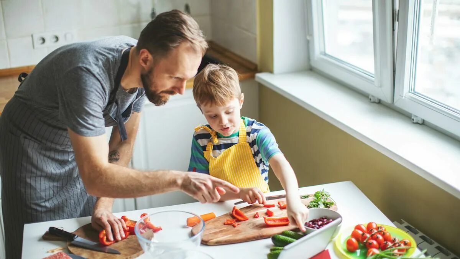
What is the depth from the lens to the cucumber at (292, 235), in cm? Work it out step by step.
Opposite edges: (282, 231), (301, 237)
Actual span across the view: about 5.7 cm
Span in pixels = sqrt((301 - 282)^2 + (237 - 231)^2) = 20 px
Focal length: about 500 px
Depth = focal length * actual span / span in pixels = 500 * 5.7 / 20 = 142.5 cm
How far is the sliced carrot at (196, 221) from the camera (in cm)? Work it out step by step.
Opposite edges: (186, 223), (215, 216)
Actual span across the view: about 8.4 cm
Span in pixels = sqrt((215 - 186)^2 + (223 - 216)^2) = 30 px
Depth = focal length * actual span / span in pixels = 500 * 8.4 / 30 = 140.0 cm
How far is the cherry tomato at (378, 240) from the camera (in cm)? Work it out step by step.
Opposite edges: (373, 234), (383, 243)
Actual span across the view: about 3.7 cm
Span in pixels = sqrt((383 - 373)^2 + (243 - 234)^2) = 13 px
Depth = focal length * actual span / span in pixels = 500 * 3.7 / 13 = 142.3 cm
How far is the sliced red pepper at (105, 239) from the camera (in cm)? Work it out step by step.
Opposite edges: (99, 231), (111, 244)
Actual span across the view: about 5.0 cm
Span in pixels = sqrt((111 - 99)^2 + (244 - 231)^2) = 18 px
Depth = focal length * actual span / span in pixels = 500 * 5.0 / 18 = 138.9 cm
